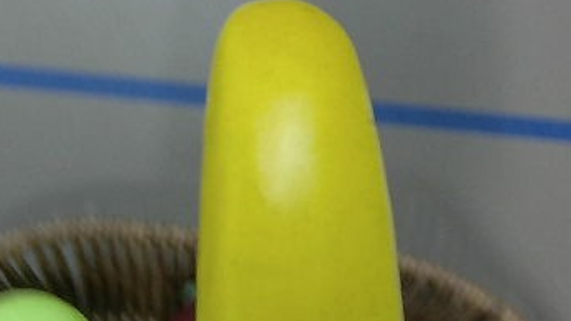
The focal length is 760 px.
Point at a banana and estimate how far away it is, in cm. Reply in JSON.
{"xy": [300, 315], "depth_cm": 13.5}
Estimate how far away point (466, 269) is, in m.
0.36
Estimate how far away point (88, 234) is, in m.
0.30
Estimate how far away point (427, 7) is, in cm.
40.6
